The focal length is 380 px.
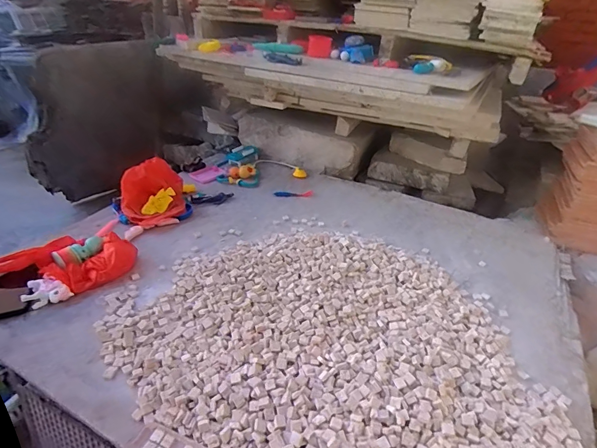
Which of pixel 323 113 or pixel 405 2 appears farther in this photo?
pixel 323 113

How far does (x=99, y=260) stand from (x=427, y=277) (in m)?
0.706

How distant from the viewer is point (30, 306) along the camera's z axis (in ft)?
2.331

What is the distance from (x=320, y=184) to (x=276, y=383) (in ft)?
2.712

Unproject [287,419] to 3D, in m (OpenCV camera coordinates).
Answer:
(-0.015, 0.274, 0.531)

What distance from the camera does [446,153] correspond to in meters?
1.288

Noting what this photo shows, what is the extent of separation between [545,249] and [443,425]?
70.2 cm

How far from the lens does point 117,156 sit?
163.3 centimetres

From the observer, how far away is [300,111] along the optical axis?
1323mm

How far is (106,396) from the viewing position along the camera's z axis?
1.911ft

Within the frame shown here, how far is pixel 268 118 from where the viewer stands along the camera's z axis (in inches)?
52.43

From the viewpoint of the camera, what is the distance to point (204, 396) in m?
0.570

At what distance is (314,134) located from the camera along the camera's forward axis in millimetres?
1324

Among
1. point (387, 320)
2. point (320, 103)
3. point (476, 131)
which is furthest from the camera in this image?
point (320, 103)

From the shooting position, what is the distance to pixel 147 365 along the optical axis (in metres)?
0.621

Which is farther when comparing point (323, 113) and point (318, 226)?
point (323, 113)

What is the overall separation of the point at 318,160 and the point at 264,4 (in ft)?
1.686

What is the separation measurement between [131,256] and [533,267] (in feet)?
3.121

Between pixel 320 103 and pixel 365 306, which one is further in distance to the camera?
pixel 320 103

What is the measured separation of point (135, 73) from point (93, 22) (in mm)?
970

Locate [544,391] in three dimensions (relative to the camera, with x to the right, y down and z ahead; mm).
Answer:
(401, 272, 616)

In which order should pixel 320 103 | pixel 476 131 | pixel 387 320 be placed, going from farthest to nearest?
pixel 320 103, pixel 476 131, pixel 387 320

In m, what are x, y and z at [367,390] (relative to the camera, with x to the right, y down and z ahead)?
(0.104, 0.251, 0.573)
